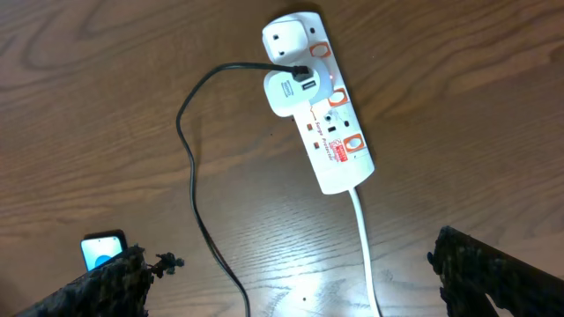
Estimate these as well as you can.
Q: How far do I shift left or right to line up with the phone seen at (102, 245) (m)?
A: 0.266 m left
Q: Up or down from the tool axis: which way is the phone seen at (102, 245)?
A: Down
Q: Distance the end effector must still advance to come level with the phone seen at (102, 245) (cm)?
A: About 25.7 cm
